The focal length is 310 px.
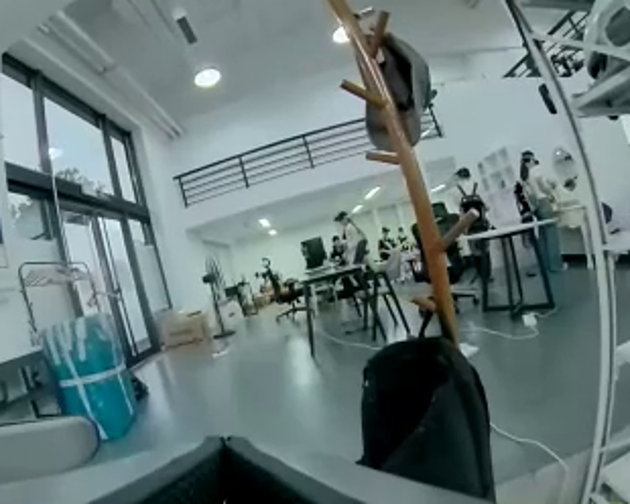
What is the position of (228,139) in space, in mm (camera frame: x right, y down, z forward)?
(-1741, -2449, 6233)

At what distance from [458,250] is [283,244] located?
12.084 feet

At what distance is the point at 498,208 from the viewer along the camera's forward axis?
4.865 metres

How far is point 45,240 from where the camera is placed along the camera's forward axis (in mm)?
2565

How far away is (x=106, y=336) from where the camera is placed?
175.0cm

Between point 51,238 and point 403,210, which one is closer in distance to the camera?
point 51,238

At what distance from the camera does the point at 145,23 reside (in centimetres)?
370.5

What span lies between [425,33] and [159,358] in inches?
304.18

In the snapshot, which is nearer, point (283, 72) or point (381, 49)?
point (381, 49)

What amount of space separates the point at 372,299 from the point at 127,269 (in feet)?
11.985

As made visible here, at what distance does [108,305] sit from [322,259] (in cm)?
324.3

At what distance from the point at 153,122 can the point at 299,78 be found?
3304mm

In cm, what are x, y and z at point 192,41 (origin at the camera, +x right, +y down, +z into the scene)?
(-167.9, -331.1, 403.6)

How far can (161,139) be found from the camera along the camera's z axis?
5832 millimetres

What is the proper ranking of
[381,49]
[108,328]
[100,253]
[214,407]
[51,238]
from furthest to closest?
[100,253] > [51,238] > [214,407] > [108,328] > [381,49]

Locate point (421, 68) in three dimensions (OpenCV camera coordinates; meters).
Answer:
(0.219, -0.354, 0.573)

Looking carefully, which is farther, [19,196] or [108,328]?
[19,196]

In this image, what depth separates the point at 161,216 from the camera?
5186 mm

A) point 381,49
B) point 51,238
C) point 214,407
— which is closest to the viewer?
point 381,49

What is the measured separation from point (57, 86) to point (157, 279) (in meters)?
3.646

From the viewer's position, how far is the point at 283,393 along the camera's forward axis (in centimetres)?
222.8

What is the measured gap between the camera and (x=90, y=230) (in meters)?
3.481

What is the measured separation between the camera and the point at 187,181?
610.5 cm
